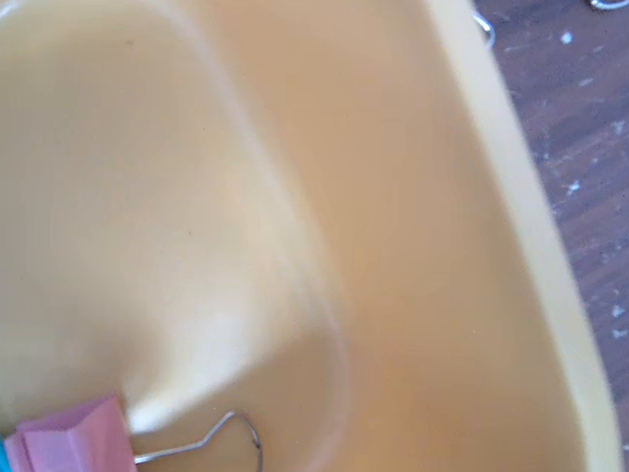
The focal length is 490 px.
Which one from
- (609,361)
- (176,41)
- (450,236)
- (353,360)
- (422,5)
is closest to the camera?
(422,5)

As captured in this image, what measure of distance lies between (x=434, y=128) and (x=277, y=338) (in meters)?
0.071

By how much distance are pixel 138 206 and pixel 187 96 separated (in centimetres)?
2.8

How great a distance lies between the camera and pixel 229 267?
12.5cm

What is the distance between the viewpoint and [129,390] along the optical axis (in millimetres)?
119

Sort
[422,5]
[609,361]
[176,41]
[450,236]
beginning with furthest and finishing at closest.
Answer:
[609,361] > [176,41] > [450,236] > [422,5]

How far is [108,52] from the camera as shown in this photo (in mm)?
107

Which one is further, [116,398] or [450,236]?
[116,398]

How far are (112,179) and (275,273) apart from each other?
4.7cm

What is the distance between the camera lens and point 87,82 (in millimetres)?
106

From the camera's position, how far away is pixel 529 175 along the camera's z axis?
0.076 metres

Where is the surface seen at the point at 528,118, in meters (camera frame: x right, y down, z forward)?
(0.055, -0.031, 0.159)

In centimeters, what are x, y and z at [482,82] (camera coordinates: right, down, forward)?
(2.0, -1.8, 7.2)

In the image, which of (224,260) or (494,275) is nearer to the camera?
(494,275)

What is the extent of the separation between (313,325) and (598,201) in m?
0.092

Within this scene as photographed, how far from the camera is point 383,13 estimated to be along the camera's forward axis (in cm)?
7.4

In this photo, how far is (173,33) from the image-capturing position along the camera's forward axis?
11.1cm

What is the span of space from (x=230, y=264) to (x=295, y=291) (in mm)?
18

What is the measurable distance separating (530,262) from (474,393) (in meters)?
0.034

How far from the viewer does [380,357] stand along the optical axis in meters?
0.129

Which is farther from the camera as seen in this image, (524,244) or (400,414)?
(400,414)

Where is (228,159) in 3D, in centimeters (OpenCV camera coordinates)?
(-2.2, -1.7, 12.1)

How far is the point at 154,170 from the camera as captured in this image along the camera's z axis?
11.5cm
